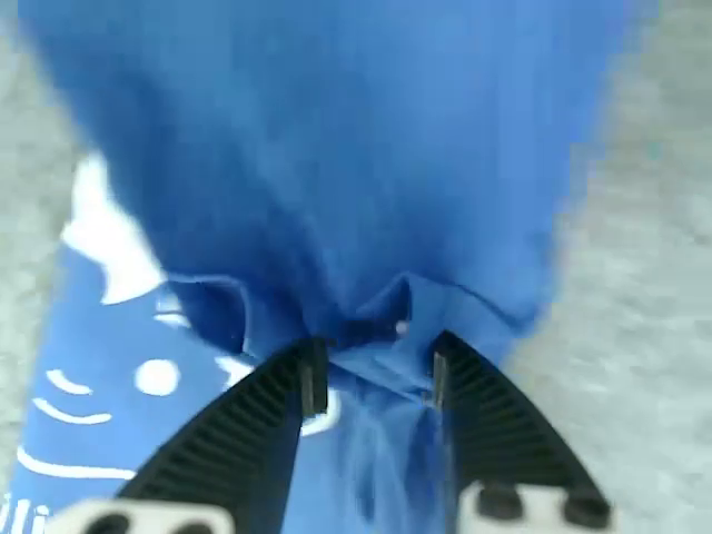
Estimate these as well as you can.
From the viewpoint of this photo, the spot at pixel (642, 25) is 12cm away.
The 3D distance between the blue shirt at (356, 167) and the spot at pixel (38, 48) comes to 8cm.
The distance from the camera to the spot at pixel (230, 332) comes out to 14cm.
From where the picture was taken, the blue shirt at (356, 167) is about 13cm away.
